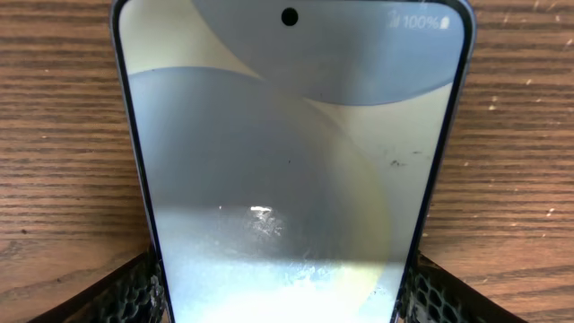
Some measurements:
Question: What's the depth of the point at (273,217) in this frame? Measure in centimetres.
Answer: Looks like 7.7 centimetres.

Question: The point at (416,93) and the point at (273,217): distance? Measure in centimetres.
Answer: Approximately 4.5 centimetres.

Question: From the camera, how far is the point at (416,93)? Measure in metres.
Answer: It's 0.062 metres away.

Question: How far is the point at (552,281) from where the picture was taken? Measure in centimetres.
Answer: Around 9.8 centimetres.

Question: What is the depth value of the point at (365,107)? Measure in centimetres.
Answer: I'd estimate 6.4 centimetres.

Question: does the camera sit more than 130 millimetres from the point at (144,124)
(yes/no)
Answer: No.

